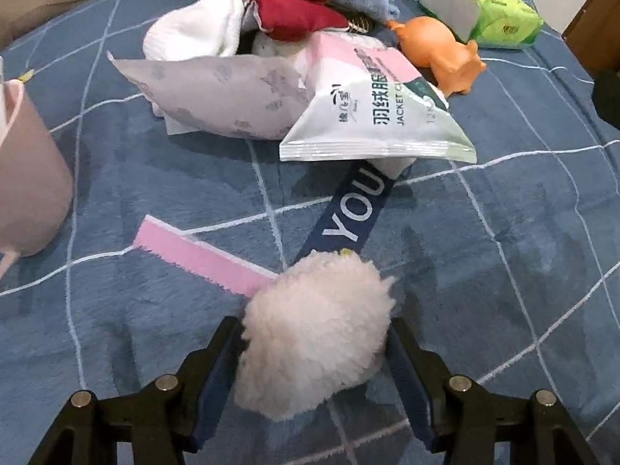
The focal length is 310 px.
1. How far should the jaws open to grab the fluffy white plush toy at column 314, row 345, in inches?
I'd say 2.2 in.
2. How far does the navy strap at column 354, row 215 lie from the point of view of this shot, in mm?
About 168 mm.
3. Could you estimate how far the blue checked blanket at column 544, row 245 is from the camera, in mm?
It's about 172 mm away.
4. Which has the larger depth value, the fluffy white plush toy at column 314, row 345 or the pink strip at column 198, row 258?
The pink strip is further.
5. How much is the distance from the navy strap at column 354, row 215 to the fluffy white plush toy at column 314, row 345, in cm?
Close to 8.4 cm.
